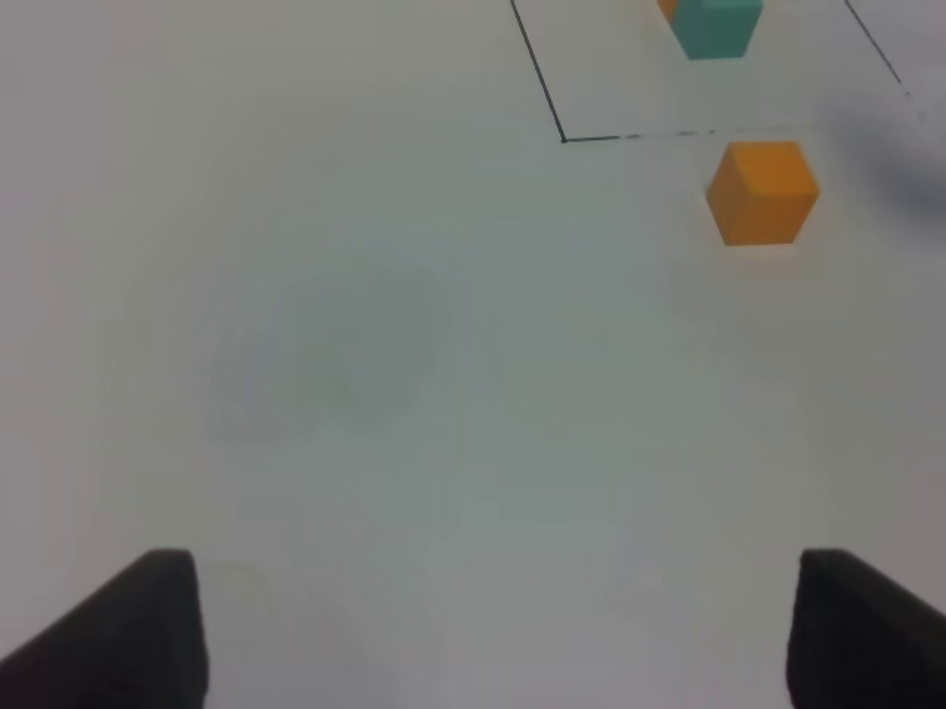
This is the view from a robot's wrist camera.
How far past the fingertips, in the pointing direction, is the orange cube @ x=763, y=192, in mm?
Answer:
~359 millimetres.
Exercise: find the lateral displacement from the fingertips to the orange cube @ x=763, y=192. Give it in mm.
Answer:
Right: 145 millimetres.
